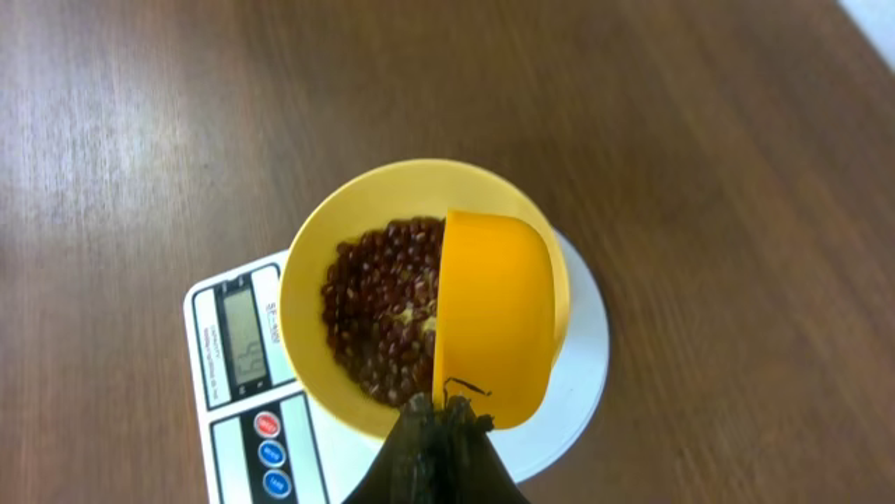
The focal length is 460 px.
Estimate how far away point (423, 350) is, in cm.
21.1
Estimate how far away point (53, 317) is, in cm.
27.8
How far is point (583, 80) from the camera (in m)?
0.315
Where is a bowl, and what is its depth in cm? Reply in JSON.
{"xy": [414, 188], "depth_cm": 21.7}
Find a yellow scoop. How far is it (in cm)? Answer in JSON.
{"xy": [495, 342], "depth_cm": 10.9}
